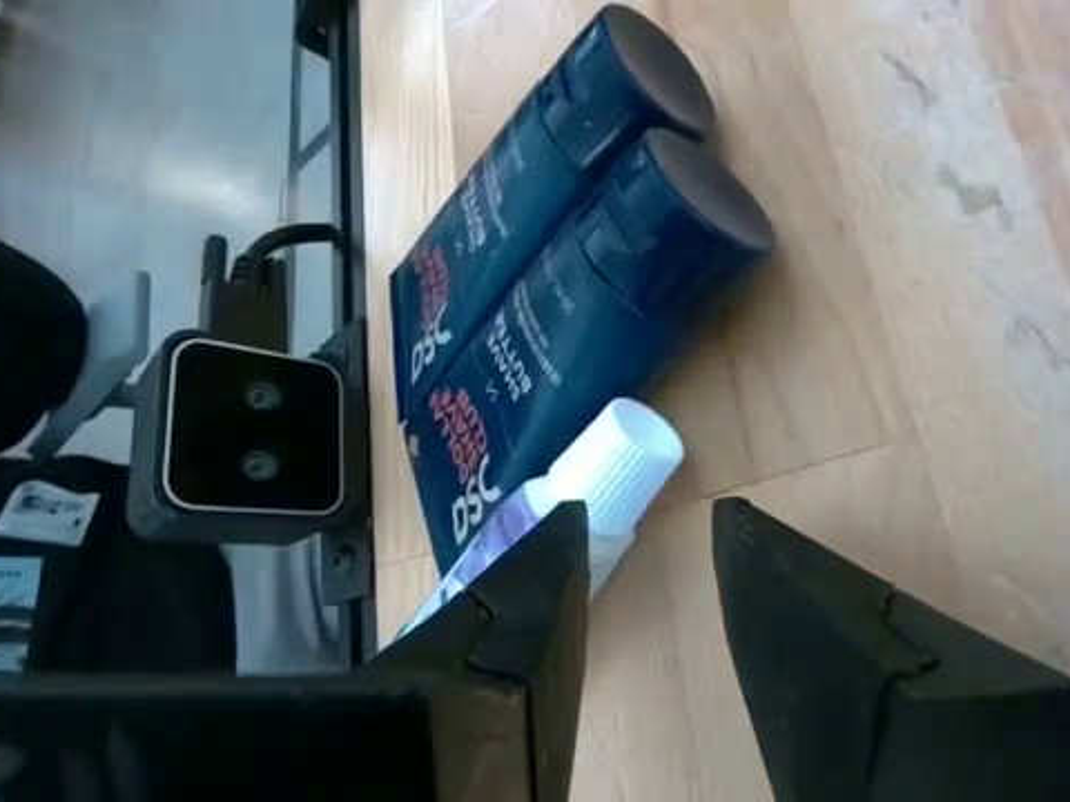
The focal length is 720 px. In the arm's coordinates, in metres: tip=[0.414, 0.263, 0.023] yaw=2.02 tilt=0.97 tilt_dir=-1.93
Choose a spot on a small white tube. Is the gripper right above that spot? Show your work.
Small white tube: pixel (618, 466)
Going straight down, the gripper lands at: (717, 536)
Error right in the image: about -0.005 m
Error up in the image: about 0.010 m
Image right, in the arm's axes = (cos(yaw), sin(yaw)) = (cos(2.02), sin(2.02)) = (-0.434, 0.901)
Image up, in the arm's axes = (-sin(yaw), cos(yaw)) = (-0.901, -0.434)
Move = error right * image right + error up * image up = -0.005 * (-0.434, 0.901) + 0.010 * (-0.901, -0.434) = (-0.007, -0.009) m
Goal = tip + move = (0.414, 0.263) + (-0.007, -0.009) = (0.407, 0.254) m
Distance to move = sqrt((-0.007)^2 + (-0.009)^2) = 0.011 m
Lined up (within 0.02 m)? 0.011 < 0.02, so yes
